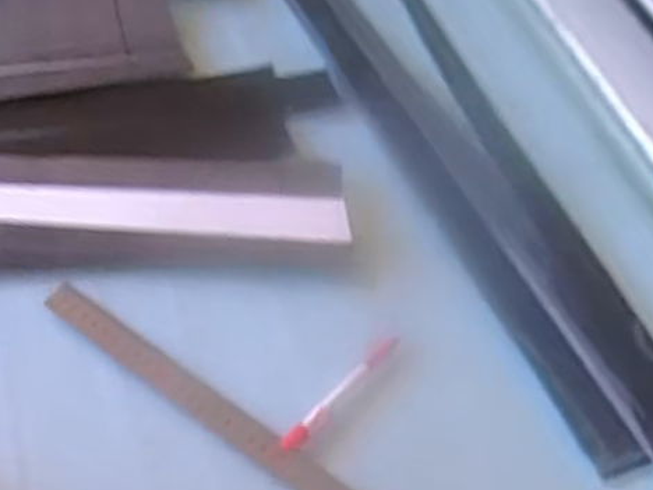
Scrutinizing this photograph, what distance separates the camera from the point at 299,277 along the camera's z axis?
2.527ft

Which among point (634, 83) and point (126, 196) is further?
point (634, 83)

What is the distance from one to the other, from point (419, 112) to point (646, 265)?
0.746 feet

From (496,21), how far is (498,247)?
0.339 meters

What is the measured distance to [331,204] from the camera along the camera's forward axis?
813mm

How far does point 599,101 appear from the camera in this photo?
991mm

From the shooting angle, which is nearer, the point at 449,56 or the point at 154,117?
the point at 154,117

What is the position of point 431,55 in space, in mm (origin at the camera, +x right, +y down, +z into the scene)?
(93, -180, 993)

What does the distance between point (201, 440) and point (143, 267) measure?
0.496ft

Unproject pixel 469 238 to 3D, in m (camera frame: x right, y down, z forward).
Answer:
(0.104, -0.004, 0.800)

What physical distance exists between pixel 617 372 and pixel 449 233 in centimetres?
15.3

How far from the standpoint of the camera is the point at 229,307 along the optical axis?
2.424ft

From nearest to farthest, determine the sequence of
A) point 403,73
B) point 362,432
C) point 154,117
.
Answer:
point 362,432 → point 154,117 → point 403,73

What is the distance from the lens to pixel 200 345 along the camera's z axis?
2.319 feet

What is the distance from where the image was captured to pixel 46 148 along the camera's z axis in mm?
810

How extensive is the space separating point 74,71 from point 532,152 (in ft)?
1.354

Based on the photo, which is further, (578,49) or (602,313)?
(578,49)

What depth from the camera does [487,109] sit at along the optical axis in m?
0.953

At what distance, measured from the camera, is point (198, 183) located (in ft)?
2.661

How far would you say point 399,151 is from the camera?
2.829 ft

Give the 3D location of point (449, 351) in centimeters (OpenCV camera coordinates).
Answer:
(8.7, 8.0, 76.2)

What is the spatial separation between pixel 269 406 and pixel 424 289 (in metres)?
0.161

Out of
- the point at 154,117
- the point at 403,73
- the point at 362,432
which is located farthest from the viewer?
the point at 403,73
